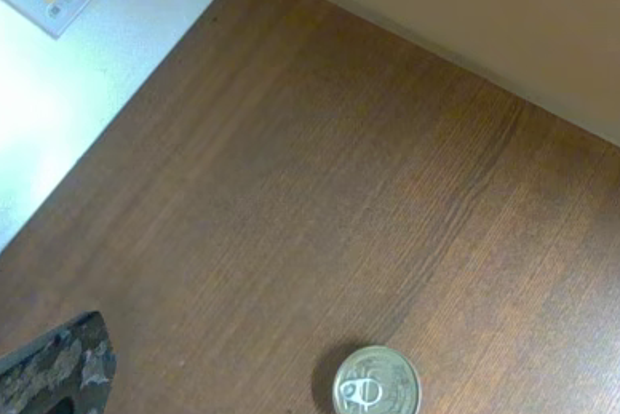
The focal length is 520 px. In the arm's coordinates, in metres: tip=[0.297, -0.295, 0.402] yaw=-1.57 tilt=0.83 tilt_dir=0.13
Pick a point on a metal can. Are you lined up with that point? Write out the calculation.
Metal can: pixel (376, 392)
Spot straight below the gripper: (449, 356)
Offset right in the picture ≈ -0.063 m
Offset up in the picture ≈ -0.030 m
Picture right, in the arm's axes = (cos(yaw), sin(yaw)) = (cos(-1.57), sin(-1.57)) = (0.001, -1.000)
Picture up, in the arm's axes = (-sin(yaw), cos(yaw)) = (1.000, 0.001)
Move = offset right × picture right + offset up × picture up = -0.063 × (0.001, -1.000) + (-0.030) × (1.000, 0.001) = (-0.030, 0.063) m
New position = tip + move = (0.297, -0.295) + (-0.030, 0.063) = (0.267, -0.232) m
Length of the move = √((-0.030)² + 0.063²) = 0.070 m
Lined up (within 0.02 m)? 0.070 ≥ 0.02, so no
